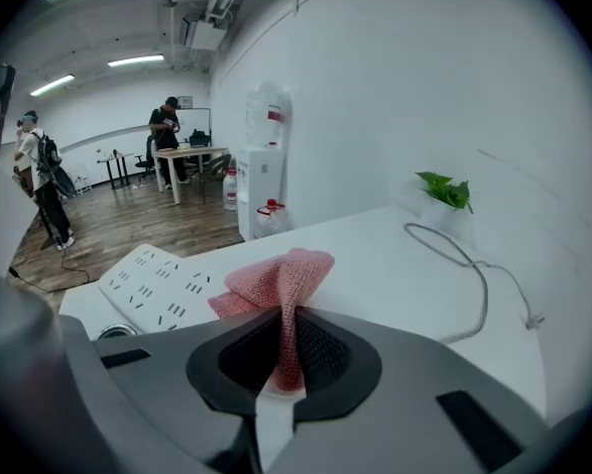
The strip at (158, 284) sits 11.4 cm from the camera.
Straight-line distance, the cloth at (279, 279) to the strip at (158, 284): 12.0 cm.
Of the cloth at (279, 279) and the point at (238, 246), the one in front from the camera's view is the cloth at (279, 279).
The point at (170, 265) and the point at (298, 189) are 103.2 cm apart.
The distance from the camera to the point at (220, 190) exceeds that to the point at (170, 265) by 245.7 cm.
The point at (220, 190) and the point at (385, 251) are 294.4 cm apart.
